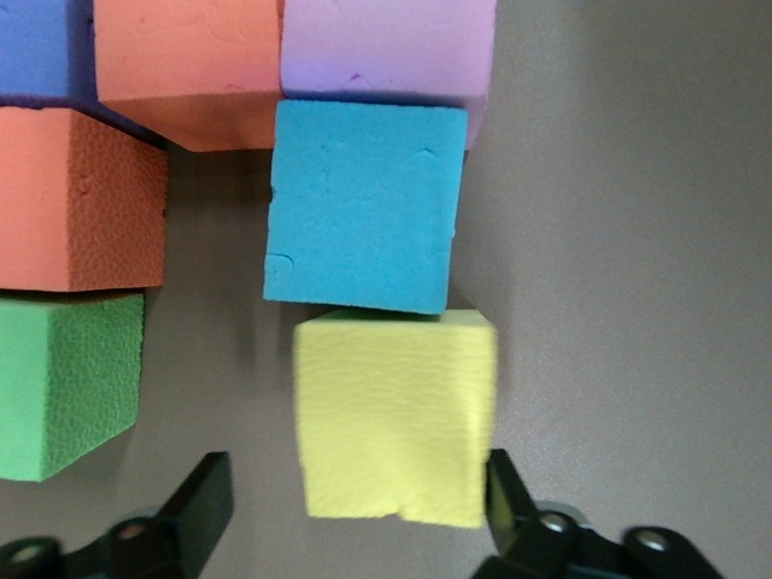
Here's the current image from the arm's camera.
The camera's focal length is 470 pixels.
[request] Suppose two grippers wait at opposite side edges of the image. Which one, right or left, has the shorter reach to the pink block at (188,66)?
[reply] left
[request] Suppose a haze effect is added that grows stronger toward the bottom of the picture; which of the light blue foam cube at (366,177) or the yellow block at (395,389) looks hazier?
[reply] the yellow block
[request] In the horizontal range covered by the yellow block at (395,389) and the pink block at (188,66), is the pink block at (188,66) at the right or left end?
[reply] left
